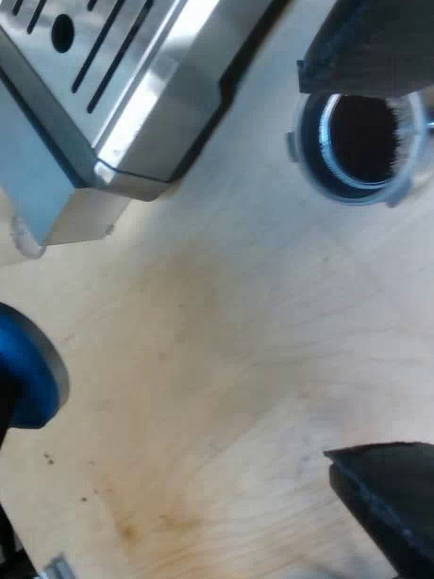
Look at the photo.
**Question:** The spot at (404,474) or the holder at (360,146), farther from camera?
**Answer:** The holder at (360,146).

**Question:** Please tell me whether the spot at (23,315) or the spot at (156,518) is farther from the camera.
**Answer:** The spot at (156,518).

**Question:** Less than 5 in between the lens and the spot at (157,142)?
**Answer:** No.

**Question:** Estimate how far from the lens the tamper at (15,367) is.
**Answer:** 7.5 in.

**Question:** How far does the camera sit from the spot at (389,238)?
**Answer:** 10.7 in.

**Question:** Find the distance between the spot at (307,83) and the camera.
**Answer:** 4.0 in.

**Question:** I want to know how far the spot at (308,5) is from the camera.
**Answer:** 10.9 in.

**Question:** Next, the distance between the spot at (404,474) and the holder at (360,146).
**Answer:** 7.5 in.

